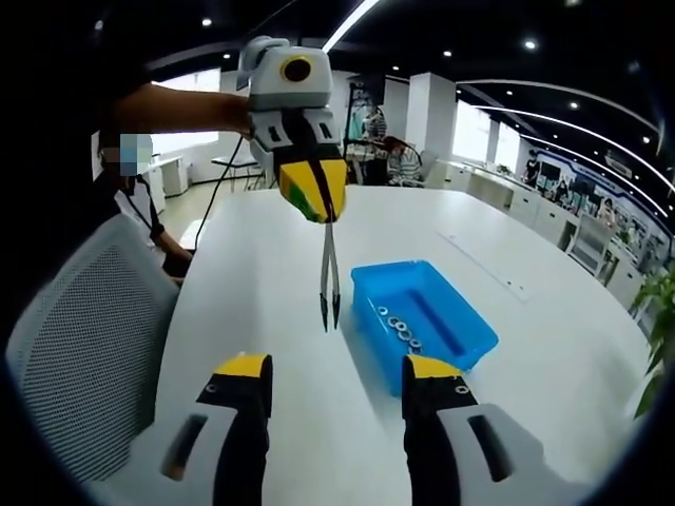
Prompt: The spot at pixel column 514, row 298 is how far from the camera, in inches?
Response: around 12.6 inches

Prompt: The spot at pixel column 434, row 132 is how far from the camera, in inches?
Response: around 137.6 inches

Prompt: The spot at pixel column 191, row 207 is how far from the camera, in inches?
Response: around 107.5 inches

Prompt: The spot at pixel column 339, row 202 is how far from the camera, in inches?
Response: around 5.7 inches

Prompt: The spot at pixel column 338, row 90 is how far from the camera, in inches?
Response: around 137.3 inches

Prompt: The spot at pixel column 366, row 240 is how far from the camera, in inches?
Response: around 18.4 inches

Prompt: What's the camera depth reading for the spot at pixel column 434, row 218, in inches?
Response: around 24.9 inches

